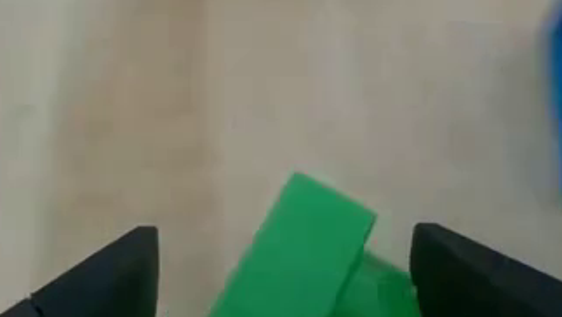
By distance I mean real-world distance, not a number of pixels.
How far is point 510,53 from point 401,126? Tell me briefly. About 4.2 centimeters apart.
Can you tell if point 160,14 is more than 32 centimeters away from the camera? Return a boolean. False
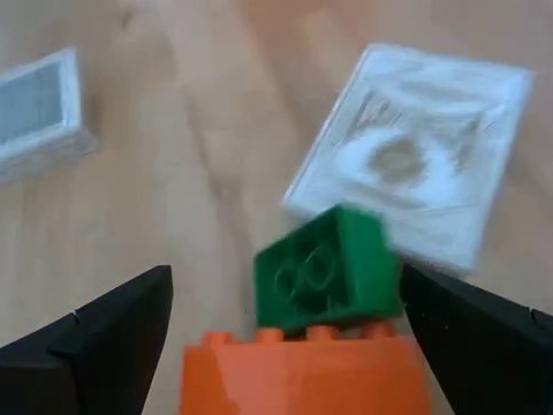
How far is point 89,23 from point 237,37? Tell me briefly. About 11.3 centimeters apart.
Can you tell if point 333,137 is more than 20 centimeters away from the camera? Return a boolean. False
